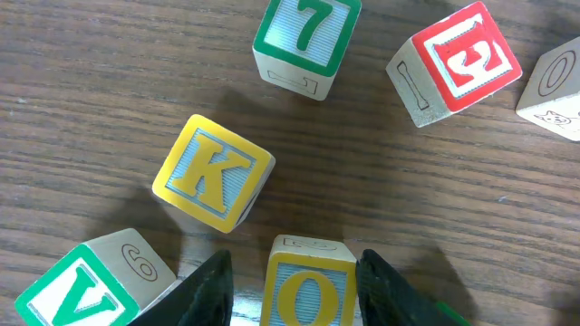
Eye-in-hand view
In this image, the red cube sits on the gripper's right.
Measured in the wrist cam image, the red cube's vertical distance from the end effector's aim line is 5.9 cm up.
